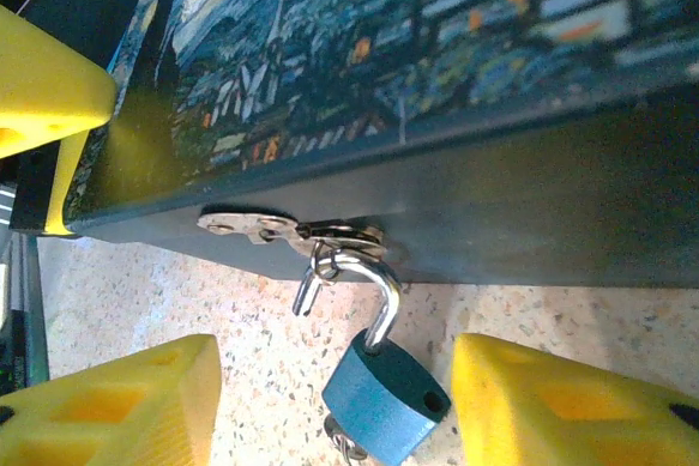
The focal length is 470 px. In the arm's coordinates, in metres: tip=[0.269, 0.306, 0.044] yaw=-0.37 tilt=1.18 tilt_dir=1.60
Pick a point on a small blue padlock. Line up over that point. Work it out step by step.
Small blue padlock: at (386, 403)
Spot straight below the gripper: (372, 365)
Offset right in the image ≈ 0.002 m
Offset up in the image ≈ -0.007 m
Image right, in the arm's axes = (cos(yaw), sin(yaw)) = (cos(-0.37), sin(-0.37)) = (0.932, -0.362)
Image up, in the arm's axes = (-sin(yaw), cos(yaw)) = (0.362, 0.932)
Move = offset right × image right + offset up × image up = 0.002 × (0.932, -0.362) + (-0.007) × (0.362, 0.932) = (-0.001, -0.007) m
Target = tip + move = (0.269, 0.306) + (-0.001, -0.007) = (0.268, 0.299) m
Length of the move = √((-0.001)² + (-0.007)²) = 0.007 m
Lined up before the move (within 0.02 m)? 0.007 < 0.02, so yes
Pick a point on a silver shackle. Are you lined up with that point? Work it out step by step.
Silver shackle: at (338, 261)
Spot straight below the gripper: (372, 365)
Offset right in the image ≈ 0.012 m (as if seen from straight overhead; perspective puts the point's pixel left of the landing spot)
Offset up in the image ≈ 0.014 m
Image right, in the arm's axes = (cos(yaw), sin(yaw)) = (cos(-0.37), sin(-0.37)) = (0.932, -0.362)
Image up, in the arm's axes = (-sin(yaw), cos(yaw)) = (0.362, 0.932)
Move = offset right × image right + offset up × image up = 0.012 × (0.932, -0.362) + 0.014 × (0.362, 0.932) = (0.016, 0.009) m
Target = tip + move = (0.269, 0.306) + (0.016, 0.009) = (0.285, 0.315) m
Length of the move = √(0.016² + 0.009²) = 0.018 m
Lined up (within 0.02 m)? 0.018 < 0.02, so yes
